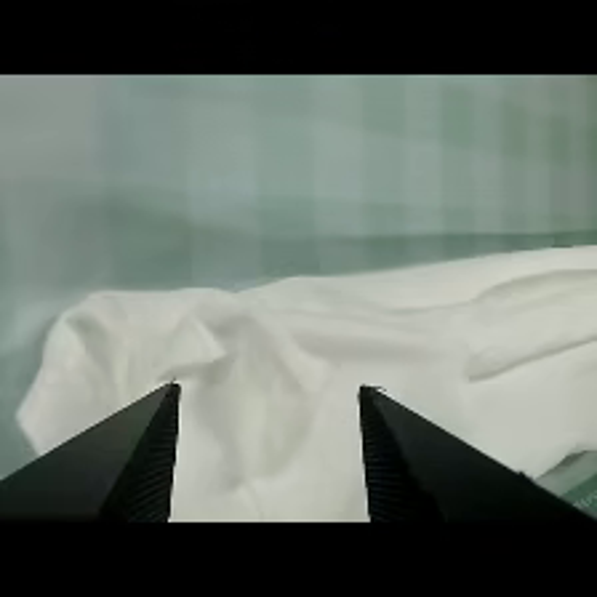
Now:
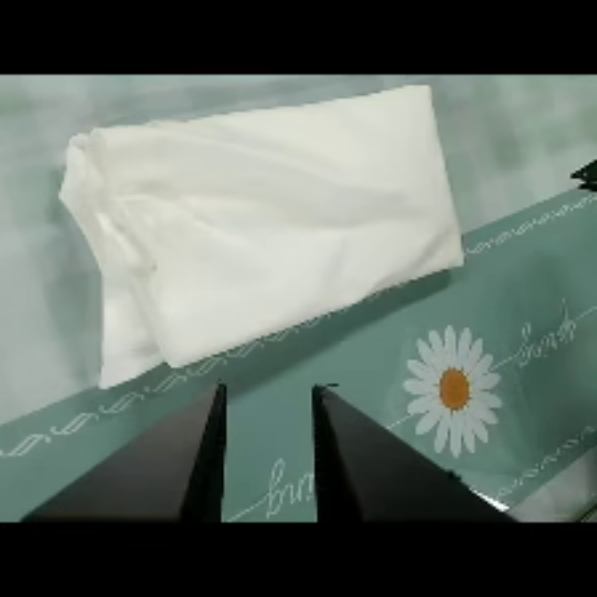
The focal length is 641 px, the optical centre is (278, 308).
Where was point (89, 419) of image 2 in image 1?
out of view
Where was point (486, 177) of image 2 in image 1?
out of view
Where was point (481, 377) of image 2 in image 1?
out of view
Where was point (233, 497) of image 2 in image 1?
out of view
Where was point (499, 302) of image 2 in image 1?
out of view
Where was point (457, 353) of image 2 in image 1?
out of view
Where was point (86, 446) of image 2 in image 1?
out of view
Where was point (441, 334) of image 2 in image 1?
out of view
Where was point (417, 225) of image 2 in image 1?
out of view
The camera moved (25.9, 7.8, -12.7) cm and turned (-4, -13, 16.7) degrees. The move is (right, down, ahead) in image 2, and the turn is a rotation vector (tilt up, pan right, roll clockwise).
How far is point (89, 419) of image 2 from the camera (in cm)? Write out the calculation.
Match in image 1: out of view, so can't triangulate
Depth ≈ 43.5 cm
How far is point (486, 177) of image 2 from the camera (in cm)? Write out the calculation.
Match in image 1: out of view, so can't triangulate
Depth ≈ 64.7 cm
